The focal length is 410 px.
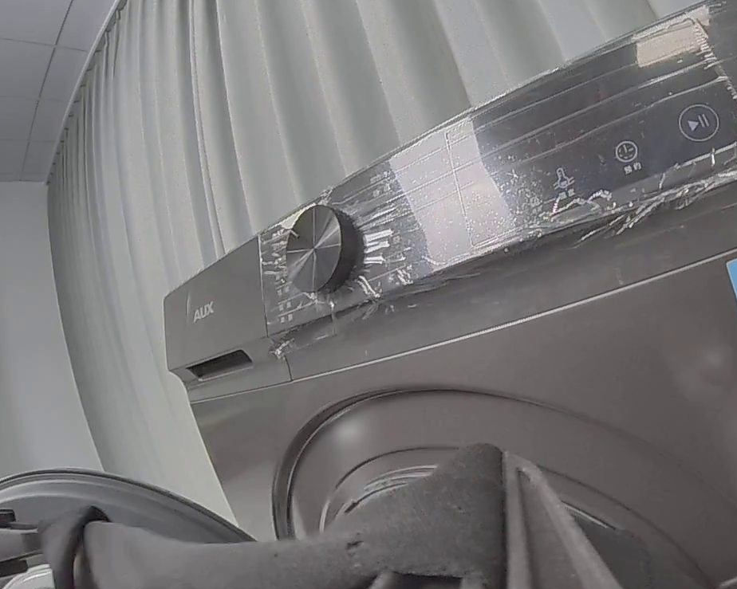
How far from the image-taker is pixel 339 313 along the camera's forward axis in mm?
288

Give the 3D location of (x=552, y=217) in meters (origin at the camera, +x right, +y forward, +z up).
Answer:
(0.088, 0.185, 0.037)

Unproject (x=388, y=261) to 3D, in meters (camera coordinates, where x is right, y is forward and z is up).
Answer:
(0.012, 0.256, 0.020)

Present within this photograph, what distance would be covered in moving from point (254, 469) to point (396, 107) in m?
0.774

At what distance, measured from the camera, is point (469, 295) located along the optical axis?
22.8 centimetres

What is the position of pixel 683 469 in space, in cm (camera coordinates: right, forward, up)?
(16.0, 17.2, -10.1)

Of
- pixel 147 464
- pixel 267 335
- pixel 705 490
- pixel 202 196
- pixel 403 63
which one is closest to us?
pixel 705 490

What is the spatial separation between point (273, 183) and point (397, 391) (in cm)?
96.5

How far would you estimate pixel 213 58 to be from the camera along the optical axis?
1296 millimetres

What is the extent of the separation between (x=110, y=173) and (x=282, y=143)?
1.657 m

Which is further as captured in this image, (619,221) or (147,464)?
(147,464)

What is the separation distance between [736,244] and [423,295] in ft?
0.563

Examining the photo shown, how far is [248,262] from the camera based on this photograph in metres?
0.364

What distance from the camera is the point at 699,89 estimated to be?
13.4 cm

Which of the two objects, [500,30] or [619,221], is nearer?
[619,221]

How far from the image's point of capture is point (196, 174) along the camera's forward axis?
140.1 cm

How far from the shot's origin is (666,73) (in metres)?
0.144

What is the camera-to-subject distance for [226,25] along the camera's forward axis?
3.943ft

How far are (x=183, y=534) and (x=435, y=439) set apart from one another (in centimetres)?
27.1

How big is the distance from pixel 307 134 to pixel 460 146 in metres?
0.916

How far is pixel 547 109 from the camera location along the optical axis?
0.188 m

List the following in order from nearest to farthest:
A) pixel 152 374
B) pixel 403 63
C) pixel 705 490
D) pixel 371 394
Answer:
1. pixel 705 490
2. pixel 371 394
3. pixel 403 63
4. pixel 152 374

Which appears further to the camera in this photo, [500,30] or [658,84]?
[500,30]
